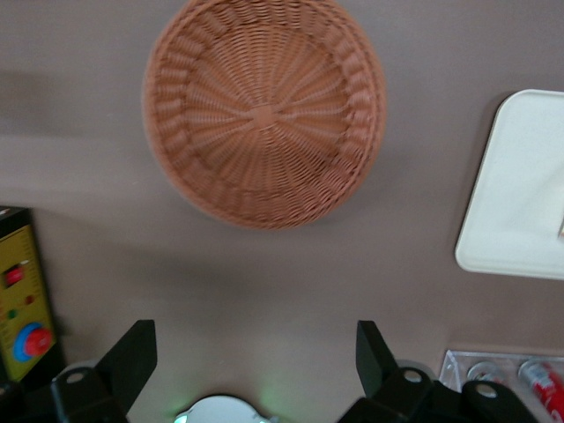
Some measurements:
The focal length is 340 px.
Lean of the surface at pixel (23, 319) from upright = 0 deg
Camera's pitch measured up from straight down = 21 deg
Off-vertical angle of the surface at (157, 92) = 28 deg
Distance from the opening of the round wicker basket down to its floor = 4.9 cm
